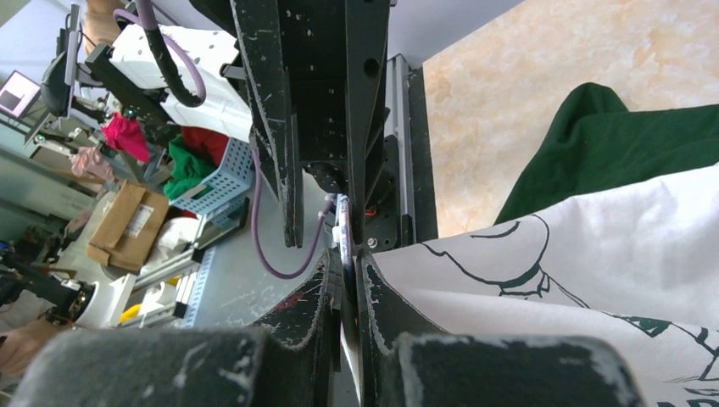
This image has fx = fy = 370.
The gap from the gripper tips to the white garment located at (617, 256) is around 0.217 m.
